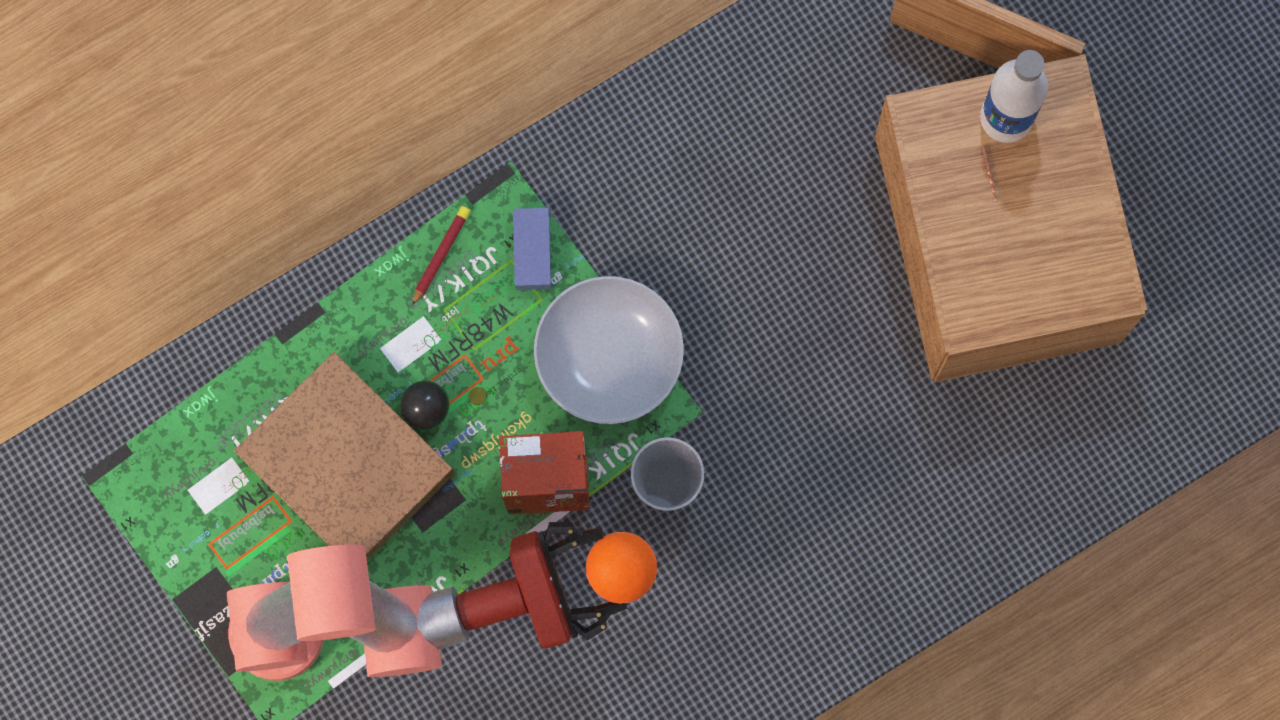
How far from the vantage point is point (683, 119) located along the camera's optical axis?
3825 millimetres

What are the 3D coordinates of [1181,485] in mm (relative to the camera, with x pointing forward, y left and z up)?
(3749, -629, -146)

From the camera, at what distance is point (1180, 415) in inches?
148.12

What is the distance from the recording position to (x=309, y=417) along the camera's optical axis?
3720mm

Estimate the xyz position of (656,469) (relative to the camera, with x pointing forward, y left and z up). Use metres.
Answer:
(3.752, -0.019, -0.127)

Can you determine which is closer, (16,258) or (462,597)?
(462,597)

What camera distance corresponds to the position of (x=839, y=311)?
378.6 centimetres

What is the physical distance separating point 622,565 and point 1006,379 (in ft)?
1.868

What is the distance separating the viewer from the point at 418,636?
3.506 metres

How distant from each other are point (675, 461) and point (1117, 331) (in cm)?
52.9

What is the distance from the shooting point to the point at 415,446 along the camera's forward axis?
3714 mm

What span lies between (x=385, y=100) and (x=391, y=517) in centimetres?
117.6

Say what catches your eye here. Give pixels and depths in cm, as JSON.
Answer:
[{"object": "cup", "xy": [667, 474], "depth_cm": 375.1}, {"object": "bowl", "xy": [608, 350], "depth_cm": 377.3}]

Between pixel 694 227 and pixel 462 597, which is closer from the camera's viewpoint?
pixel 462 597

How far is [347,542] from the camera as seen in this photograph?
3695 millimetres

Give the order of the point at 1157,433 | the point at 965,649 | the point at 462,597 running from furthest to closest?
the point at 965,649 → the point at 1157,433 → the point at 462,597

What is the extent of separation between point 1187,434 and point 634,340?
65.3 cm

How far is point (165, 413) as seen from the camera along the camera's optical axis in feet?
12.371
